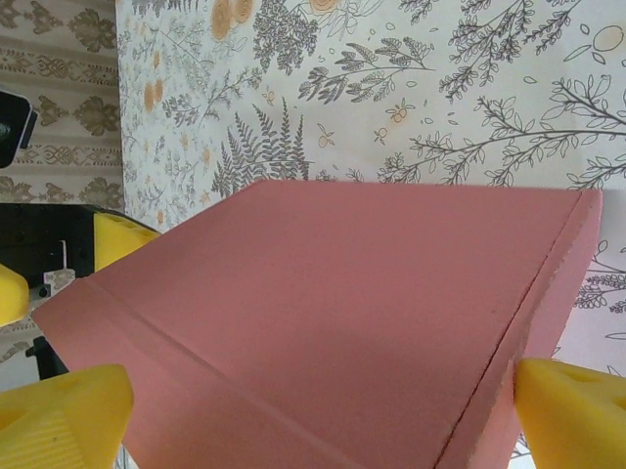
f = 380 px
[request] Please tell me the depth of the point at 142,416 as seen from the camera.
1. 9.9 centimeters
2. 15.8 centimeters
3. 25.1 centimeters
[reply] 1
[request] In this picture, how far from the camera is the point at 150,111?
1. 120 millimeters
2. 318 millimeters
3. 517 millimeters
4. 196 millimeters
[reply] 3
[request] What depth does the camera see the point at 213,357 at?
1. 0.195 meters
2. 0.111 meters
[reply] 2
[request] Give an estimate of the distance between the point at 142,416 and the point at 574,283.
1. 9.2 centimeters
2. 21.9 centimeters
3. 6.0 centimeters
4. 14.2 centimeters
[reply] 4
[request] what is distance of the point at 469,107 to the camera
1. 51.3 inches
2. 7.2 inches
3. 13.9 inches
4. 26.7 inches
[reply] 2
